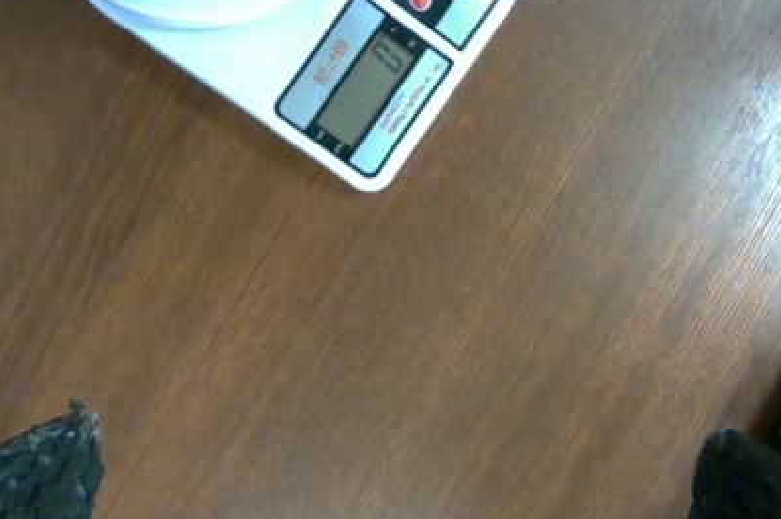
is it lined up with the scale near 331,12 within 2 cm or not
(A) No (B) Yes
(A) No
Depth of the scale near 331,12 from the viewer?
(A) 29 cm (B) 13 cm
(A) 29 cm
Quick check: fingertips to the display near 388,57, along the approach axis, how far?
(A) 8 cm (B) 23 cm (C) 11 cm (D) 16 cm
(B) 23 cm
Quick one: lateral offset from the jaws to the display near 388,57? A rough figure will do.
1 cm left
